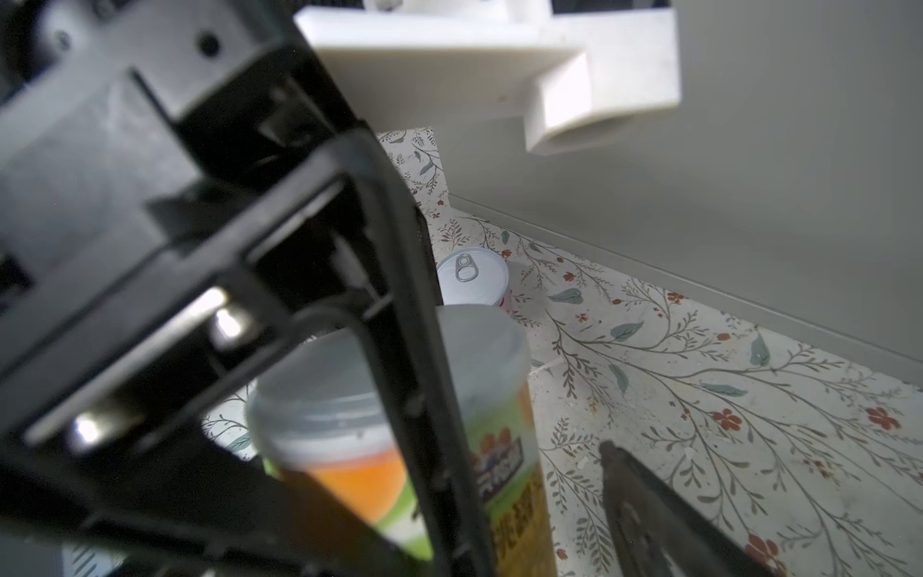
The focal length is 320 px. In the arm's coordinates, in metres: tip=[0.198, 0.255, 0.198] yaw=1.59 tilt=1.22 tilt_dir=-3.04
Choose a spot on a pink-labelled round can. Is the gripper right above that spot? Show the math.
Pink-labelled round can: pixel (472, 271)
Spot straight below the gripper: (502, 542)
Error right in the image ≈ 0.002 m
Error up in the image ≈ 0.187 m
Image right, in the arm's axes = (cos(yaw), sin(yaw)) = (cos(1.59), sin(1.59)) = (-0.019, 1.000)
Image up, in the arm's axes = (-sin(yaw), cos(yaw)) = (-1.000, -0.019)
Move = error right * image right + error up * image up = 0.002 * (-0.019, 1.000) + 0.187 * (-1.000, -0.019) = (-0.187, -0.002) m
Target = tip + move = (0.198, 0.255) + (-0.187, -0.002) = (0.011, 0.253) m
Length of the move = sqrt((-0.187)^2 + (-0.002)^2) = 0.187 m
Lined up (within 0.02 m)? 0.187 >= 0.02, so no
